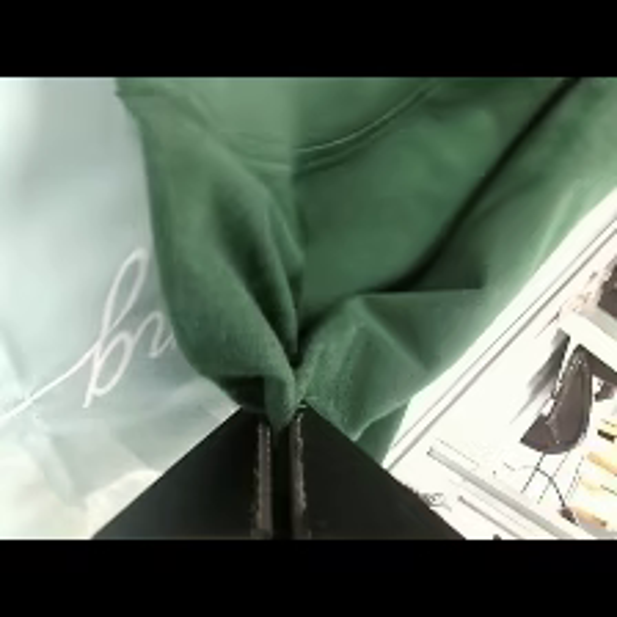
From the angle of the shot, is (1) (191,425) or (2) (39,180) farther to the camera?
(1) (191,425)

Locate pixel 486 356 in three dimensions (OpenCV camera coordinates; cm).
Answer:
(12.4, 2.3, 41.3)

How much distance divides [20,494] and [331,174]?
124 mm

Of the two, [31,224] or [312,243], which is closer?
[31,224]

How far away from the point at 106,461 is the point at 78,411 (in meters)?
0.024

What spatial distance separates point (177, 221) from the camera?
16.2 centimetres

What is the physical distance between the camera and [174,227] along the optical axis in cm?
16.2

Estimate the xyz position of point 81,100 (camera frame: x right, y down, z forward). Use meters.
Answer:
(-0.043, -0.046, 0.139)

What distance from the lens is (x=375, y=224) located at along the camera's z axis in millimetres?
204

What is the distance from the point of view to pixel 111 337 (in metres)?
0.174

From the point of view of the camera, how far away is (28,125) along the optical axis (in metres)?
0.135

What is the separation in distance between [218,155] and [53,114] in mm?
41

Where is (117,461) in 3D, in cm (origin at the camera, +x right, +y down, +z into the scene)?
(-5.1, 4.2, 19.6)

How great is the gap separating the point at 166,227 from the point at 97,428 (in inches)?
2.44

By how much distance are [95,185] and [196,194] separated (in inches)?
0.96

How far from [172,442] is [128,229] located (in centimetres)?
7.8

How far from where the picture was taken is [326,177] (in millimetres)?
195

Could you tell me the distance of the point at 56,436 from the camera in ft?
0.573

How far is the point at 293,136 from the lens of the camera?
18.0 cm

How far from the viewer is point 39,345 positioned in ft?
0.526
